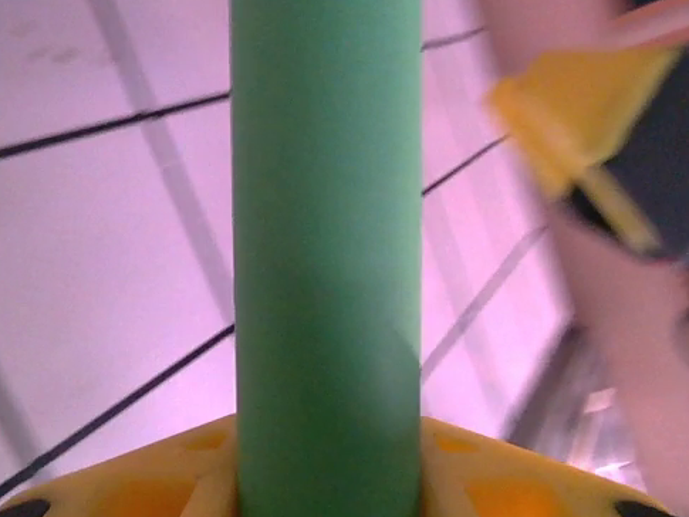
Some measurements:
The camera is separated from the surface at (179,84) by 252 mm.
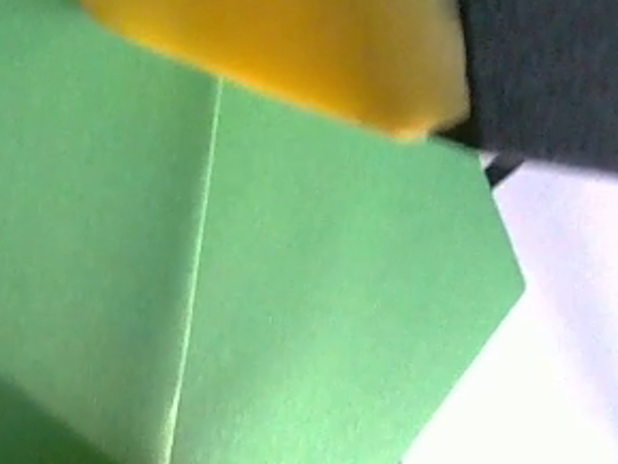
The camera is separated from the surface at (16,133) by 75 mm.
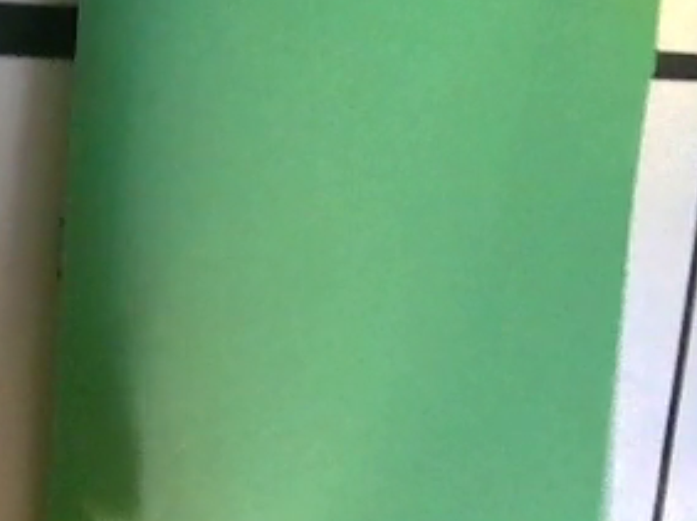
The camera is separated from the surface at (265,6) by 89 mm.
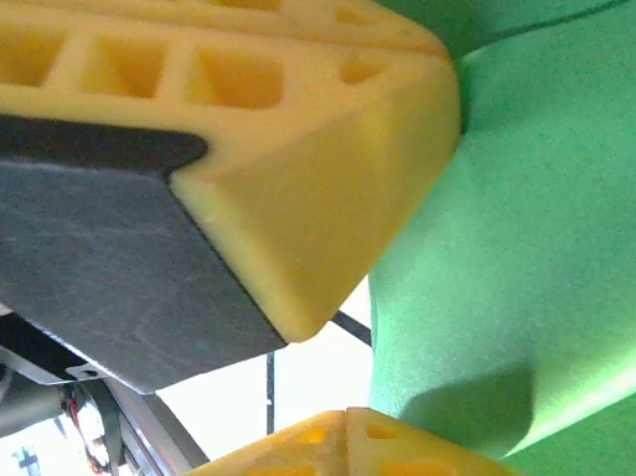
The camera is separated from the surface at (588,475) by 67 mm.
